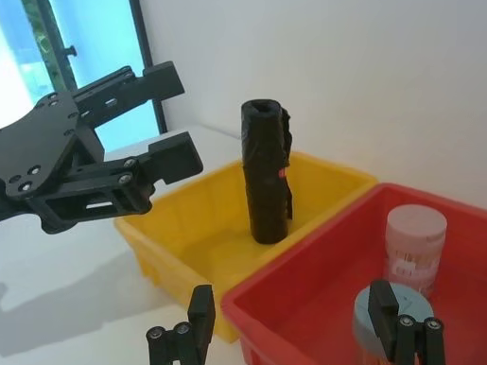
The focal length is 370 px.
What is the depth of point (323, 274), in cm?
36.0
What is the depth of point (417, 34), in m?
0.40
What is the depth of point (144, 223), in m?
0.41
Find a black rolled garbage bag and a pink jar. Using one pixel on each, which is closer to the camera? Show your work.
Black rolled garbage bag: at (263, 170), depth: about 39.2 cm
Pink jar: at (414, 246), depth: about 31.0 cm
Comparison: 31.0 < 39.2
Closer: pink jar
